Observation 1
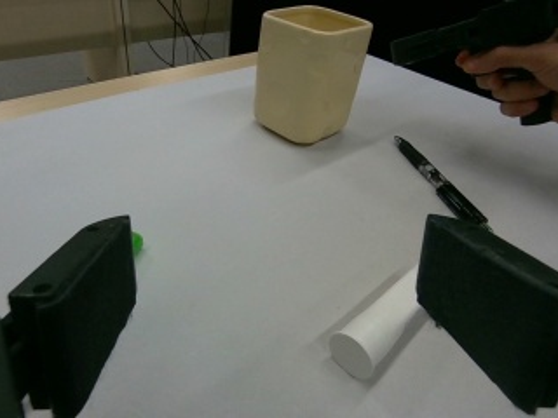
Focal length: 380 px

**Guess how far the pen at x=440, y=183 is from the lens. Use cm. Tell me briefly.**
Depth: 36 centimeters.

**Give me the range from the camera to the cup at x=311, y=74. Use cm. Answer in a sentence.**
Its depth is about 35 centimeters.

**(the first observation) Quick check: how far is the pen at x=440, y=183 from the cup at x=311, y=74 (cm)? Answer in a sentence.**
That's roughly 15 centimeters.

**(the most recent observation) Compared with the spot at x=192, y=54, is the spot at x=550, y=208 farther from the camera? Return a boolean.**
false

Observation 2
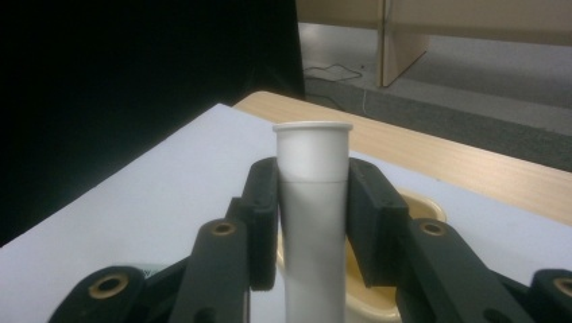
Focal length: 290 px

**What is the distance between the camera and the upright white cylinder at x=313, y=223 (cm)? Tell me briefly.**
8 centimeters.

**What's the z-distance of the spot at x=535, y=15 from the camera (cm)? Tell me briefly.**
Depth: 121 centimeters.

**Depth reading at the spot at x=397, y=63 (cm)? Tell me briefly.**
Around 173 centimeters.

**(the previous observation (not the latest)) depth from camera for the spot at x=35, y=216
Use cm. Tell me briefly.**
Roughly 27 centimeters.

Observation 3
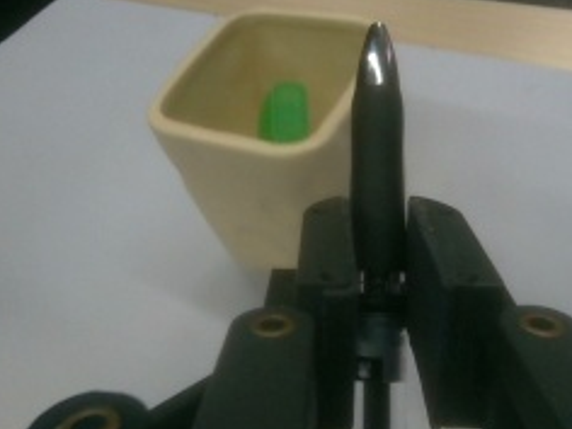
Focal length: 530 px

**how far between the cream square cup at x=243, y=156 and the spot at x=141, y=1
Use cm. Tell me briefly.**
Looks like 43 centimeters.

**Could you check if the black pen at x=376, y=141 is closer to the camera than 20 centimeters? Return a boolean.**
true

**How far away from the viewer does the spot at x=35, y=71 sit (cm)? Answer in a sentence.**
The depth is 47 centimeters.

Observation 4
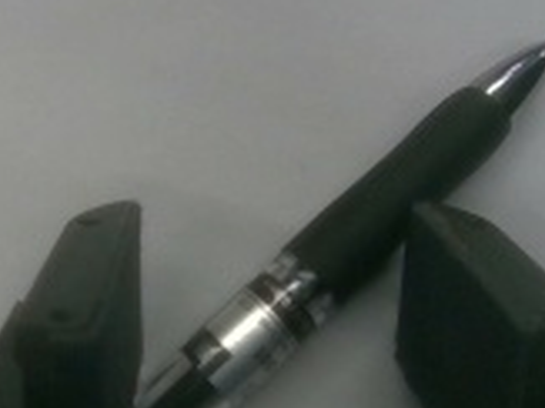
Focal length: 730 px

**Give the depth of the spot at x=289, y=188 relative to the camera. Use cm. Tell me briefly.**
Estimated at 12 centimeters.

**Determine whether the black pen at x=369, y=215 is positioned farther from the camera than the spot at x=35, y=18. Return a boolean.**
false

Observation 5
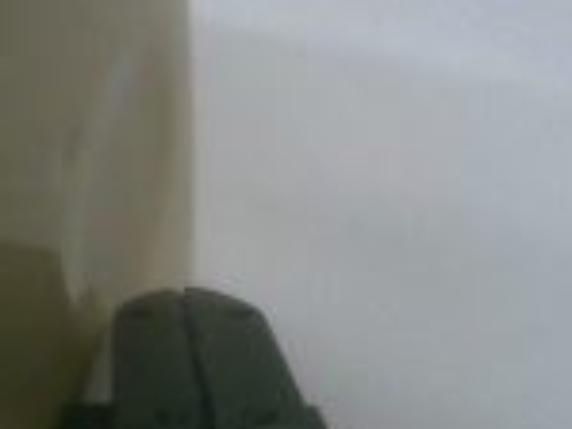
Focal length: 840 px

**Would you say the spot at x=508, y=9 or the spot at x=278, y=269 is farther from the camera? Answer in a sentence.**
The more distant is the spot at x=508, y=9.

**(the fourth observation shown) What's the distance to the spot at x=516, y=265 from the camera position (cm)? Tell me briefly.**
Close to 8 centimeters.

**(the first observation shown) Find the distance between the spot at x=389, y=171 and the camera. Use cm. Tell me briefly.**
Estimated at 38 centimeters.

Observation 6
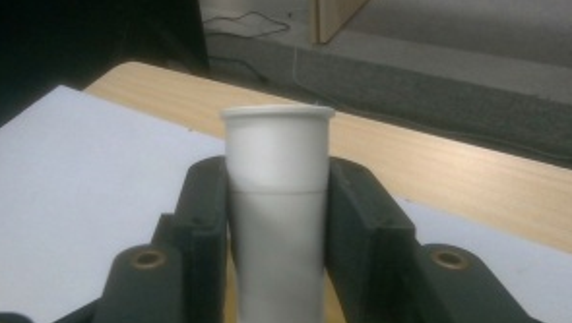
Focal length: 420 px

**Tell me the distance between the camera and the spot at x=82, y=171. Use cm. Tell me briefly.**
Looks like 36 centimeters.

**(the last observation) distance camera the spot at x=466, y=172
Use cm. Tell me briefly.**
36 centimeters, roughly.

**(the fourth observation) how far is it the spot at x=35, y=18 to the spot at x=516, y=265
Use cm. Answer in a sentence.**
I'd say 9 centimeters.

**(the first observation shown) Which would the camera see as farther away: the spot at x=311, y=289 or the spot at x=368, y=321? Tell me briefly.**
The spot at x=311, y=289, by depth.

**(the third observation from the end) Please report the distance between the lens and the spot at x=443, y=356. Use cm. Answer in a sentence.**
The depth is 8 centimeters.

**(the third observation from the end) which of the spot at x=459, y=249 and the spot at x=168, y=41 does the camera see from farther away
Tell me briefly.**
The spot at x=168, y=41, by depth.

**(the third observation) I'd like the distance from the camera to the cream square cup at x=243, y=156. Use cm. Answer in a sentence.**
The camera is 19 centimeters from the cream square cup at x=243, y=156.

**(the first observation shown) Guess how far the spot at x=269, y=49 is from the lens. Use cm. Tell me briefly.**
36 centimeters or so.

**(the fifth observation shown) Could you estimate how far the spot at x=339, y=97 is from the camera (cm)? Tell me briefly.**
About 21 centimeters.

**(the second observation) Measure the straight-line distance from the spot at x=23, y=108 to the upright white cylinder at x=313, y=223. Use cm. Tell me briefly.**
Looks like 92 centimeters.

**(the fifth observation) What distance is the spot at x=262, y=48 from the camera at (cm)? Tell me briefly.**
Estimated at 22 centimeters.

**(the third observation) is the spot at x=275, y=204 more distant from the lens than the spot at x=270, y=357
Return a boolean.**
true

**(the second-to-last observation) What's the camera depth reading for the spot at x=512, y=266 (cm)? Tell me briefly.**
Depth: 18 centimeters.

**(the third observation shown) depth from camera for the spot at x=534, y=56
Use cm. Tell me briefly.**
37 centimeters, roughly.

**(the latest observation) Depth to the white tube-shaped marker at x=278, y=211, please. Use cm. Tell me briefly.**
Depth: 8 centimeters.

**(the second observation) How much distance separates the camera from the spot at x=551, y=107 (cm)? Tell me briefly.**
Close to 139 centimeters.

